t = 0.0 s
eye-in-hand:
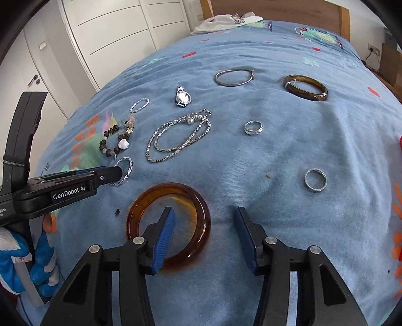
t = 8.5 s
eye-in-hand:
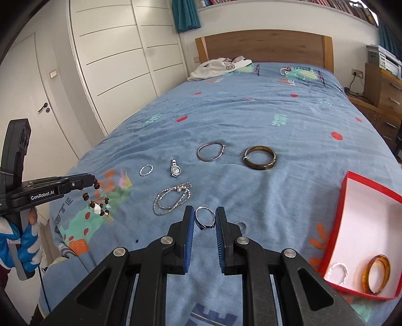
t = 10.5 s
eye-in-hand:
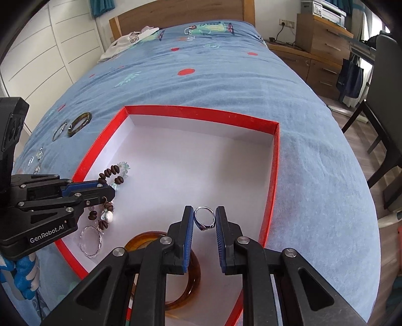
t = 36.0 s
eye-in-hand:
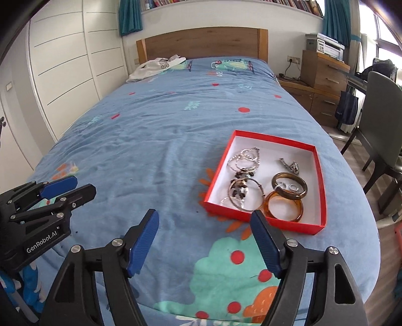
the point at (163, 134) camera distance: 433 mm.
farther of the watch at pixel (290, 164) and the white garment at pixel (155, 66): The white garment.
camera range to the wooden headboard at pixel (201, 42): 1302 mm.
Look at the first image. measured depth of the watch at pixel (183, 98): 212 mm.
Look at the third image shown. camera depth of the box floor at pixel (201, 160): 166 mm.
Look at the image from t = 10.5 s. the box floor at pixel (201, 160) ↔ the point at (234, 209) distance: 64 mm.
